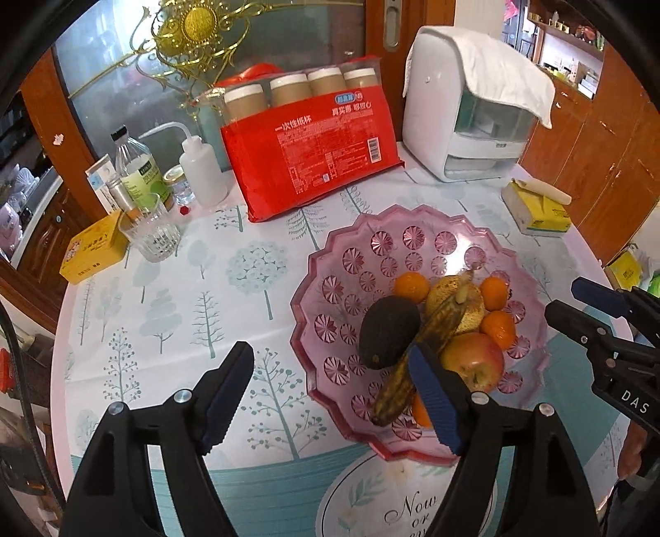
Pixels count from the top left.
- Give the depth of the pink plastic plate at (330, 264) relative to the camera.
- Roughly 265 mm
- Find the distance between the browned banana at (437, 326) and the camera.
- Roughly 205 mm
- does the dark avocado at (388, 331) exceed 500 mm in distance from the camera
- No
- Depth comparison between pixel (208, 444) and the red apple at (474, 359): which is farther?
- The red apple at (474, 359)
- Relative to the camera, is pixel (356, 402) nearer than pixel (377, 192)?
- Yes
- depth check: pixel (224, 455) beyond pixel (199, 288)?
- No
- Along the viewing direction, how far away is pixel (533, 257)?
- Roughly 331 mm
